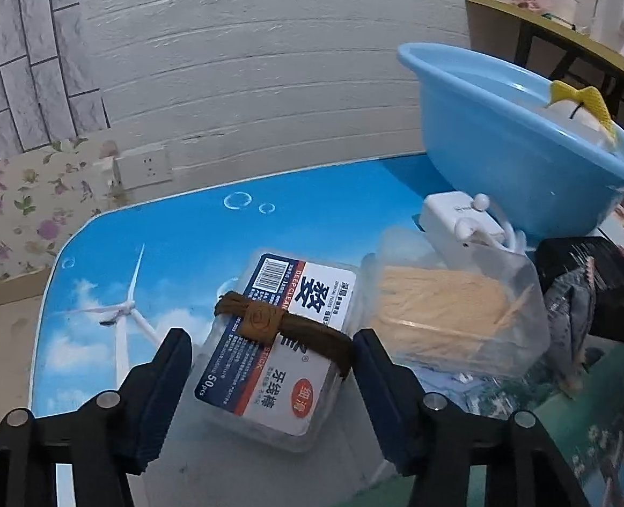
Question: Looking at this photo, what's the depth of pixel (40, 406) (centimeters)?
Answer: about 10.8 centimeters

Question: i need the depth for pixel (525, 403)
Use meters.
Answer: about 0.128 meters

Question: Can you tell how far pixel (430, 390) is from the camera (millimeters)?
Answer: about 135 millimeters

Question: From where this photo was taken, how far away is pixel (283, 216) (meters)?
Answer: about 0.216 meters

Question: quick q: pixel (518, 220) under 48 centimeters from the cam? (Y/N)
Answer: Y

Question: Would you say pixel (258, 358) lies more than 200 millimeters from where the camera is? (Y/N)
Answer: N

